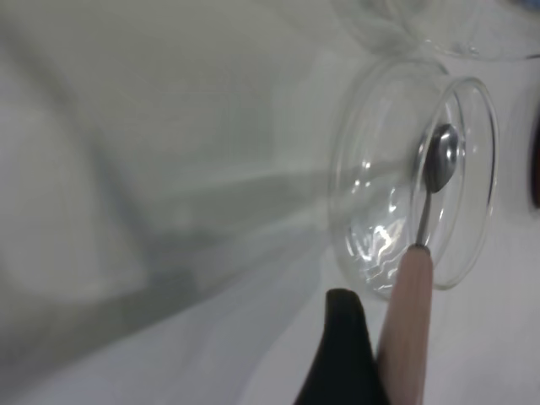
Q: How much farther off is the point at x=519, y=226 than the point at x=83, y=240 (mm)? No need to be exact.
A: 232
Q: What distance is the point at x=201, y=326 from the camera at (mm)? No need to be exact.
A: 139
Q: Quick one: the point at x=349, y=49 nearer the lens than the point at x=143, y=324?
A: No.
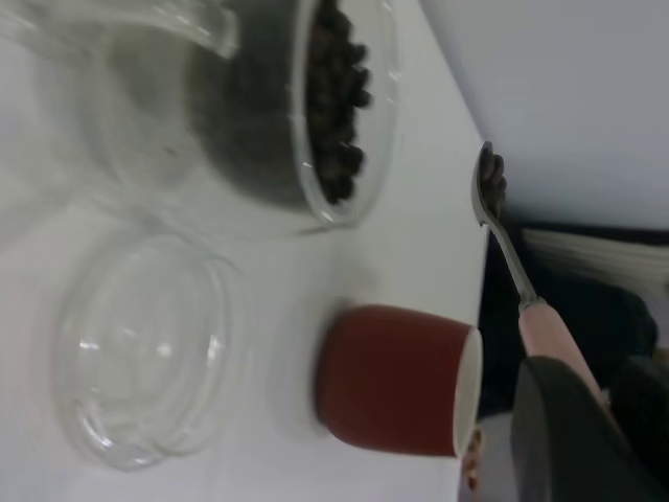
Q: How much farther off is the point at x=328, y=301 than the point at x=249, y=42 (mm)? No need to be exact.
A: 228
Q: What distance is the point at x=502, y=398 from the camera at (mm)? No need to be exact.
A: 1341
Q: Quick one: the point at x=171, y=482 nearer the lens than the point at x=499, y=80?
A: Yes.
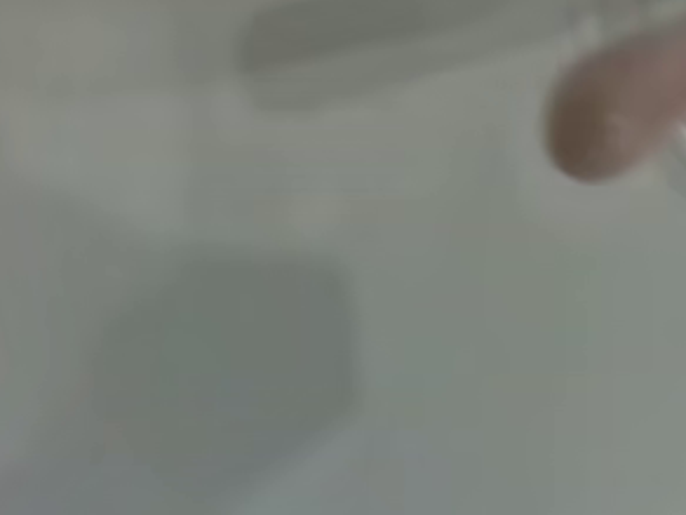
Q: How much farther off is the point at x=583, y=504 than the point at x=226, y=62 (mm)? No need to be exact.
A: 55
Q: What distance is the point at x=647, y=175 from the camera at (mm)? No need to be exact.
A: 238
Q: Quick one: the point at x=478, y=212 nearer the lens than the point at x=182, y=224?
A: No.
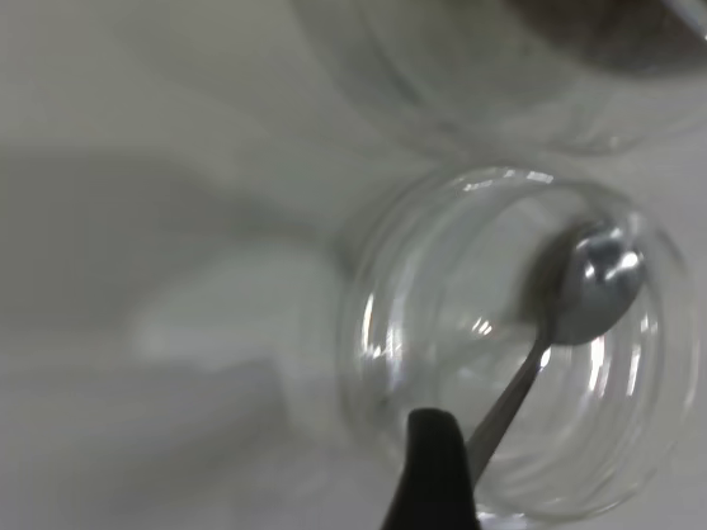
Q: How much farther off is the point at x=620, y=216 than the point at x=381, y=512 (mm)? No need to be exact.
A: 29
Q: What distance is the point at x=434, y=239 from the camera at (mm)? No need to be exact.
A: 189
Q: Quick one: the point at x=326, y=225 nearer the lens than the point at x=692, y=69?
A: Yes.
